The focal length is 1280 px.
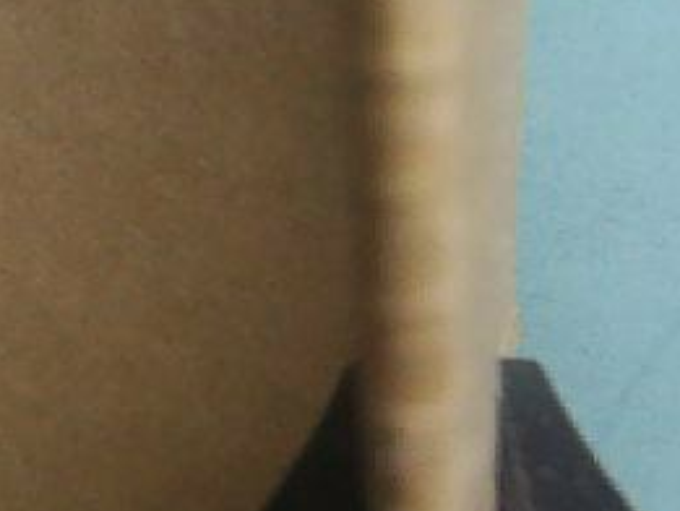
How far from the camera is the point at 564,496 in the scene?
95 mm

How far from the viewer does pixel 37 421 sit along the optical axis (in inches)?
7.75

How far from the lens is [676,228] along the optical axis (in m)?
0.37

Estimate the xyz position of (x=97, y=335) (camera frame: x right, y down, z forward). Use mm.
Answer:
(-35, 11, 191)

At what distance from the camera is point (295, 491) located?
9.6 cm

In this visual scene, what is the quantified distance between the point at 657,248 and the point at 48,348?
0.738 ft

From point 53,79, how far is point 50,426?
5.2cm

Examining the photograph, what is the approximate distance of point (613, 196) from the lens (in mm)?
376

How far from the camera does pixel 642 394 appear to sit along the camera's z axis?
0.37 m

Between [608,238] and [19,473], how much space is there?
0.22 metres

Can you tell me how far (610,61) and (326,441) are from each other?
0.30 meters

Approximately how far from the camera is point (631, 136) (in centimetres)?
37.8

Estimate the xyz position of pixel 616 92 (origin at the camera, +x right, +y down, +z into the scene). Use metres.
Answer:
(0.083, -0.049, 0.380)

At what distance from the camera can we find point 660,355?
36.8cm

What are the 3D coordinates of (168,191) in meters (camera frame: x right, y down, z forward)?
(-0.024, -0.009, 0.182)

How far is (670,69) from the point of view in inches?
14.98
